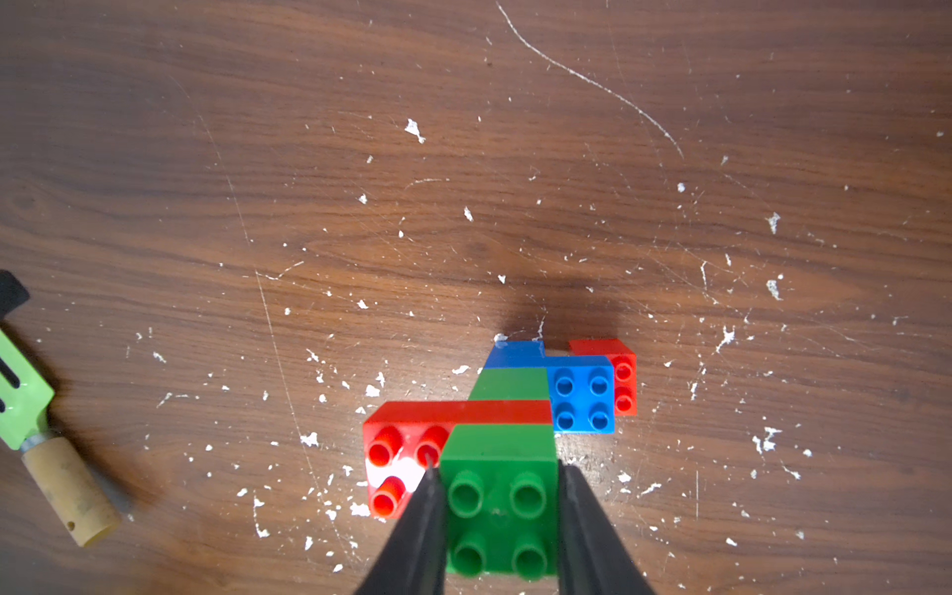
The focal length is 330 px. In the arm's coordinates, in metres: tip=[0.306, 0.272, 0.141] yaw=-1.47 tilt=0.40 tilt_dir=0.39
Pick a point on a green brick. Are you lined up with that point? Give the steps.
Green brick: pixel (510, 383)
Where the gripper would land: (494, 490)
Error right in the picture ≈ 0.002 m
Error up in the picture ≈ 0.016 m
Picture right, in the arm's axes = (cos(yaw), sin(yaw)) = (cos(-1.47), sin(-1.47)) = (0.101, -0.995)
Picture up, in the arm's axes = (-sin(yaw), cos(yaw)) = (0.995, 0.101)
Move = error right × picture right + error up × picture up = 0.002 × (0.101, -0.995) + 0.016 × (0.995, 0.101) = (0.016, 0.000) m
New position = tip + move = (0.306, 0.272) + (0.016, 0.000) = (0.322, 0.272) m
Length of the move = √(0.016² + 0.000²) = 0.016 m
Lined up (within 0.02 m)? 0.016 < 0.02, so yes
